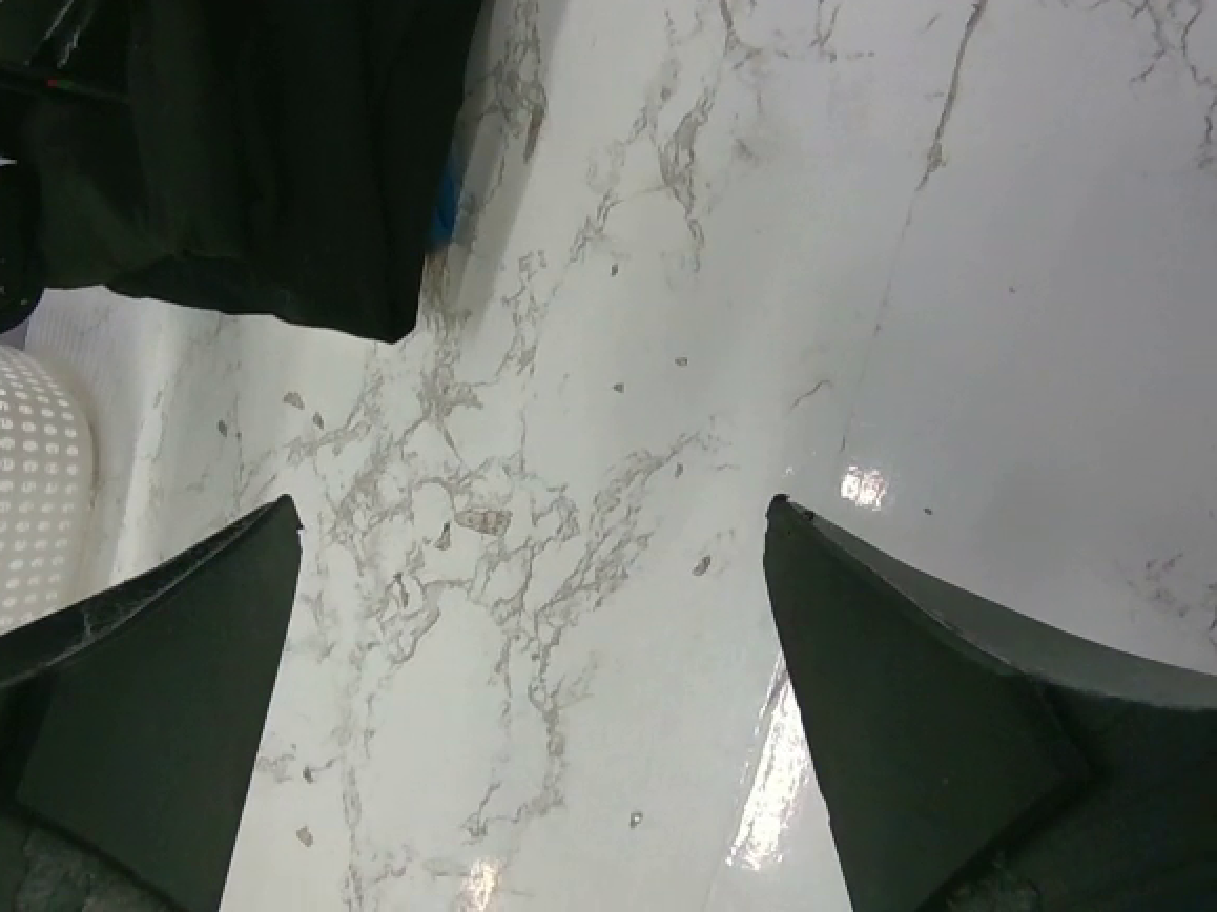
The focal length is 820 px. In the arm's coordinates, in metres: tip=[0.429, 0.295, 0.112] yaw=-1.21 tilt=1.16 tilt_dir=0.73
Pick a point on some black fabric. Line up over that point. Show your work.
Black fabric: at (272, 171)
Where the gripper would land: (757, 529)
Offset right in the image ≈ -0.125 m
Offset up in the image ≈ 0.114 m
Image right, in the arm's axes = (cos(yaw), sin(yaw)) = (cos(-1.21), sin(-1.21)) = (0.353, -0.936)
Image up, in the arm's axes = (-sin(yaw), cos(yaw)) = (0.936, 0.353)
Move = offset right × image right + offset up × image up = -0.125 × (0.353, -0.936) + 0.114 × (0.936, 0.353) = (0.063, 0.157) m
Target = tip + move = (0.429, 0.295) + (0.063, 0.157) = (0.492, 0.452) m
Length of the move = √(0.063² + 0.157²) = 0.169 m
Lined up already (within 0.02 m)? 0.169 ≥ 0.02, so no
